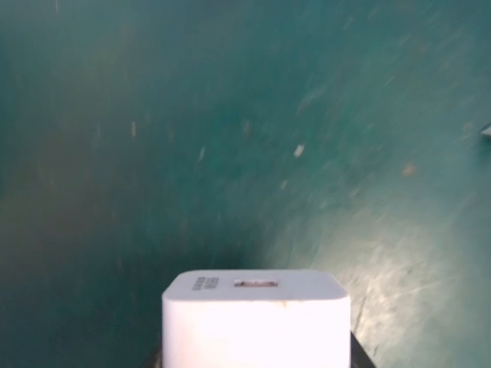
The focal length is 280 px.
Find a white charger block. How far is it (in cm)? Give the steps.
Location: (255, 347)
Edges: (162, 337), (350, 337)
Size in the image = 350 - 162 = 188 px
True size ≈ 4.6 cm
Depth = focal length * true size / size in the image = 280 * 4.6 / 188 = 6.9 cm
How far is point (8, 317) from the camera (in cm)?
11.9
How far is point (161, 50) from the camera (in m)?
0.15
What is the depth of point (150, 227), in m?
0.13
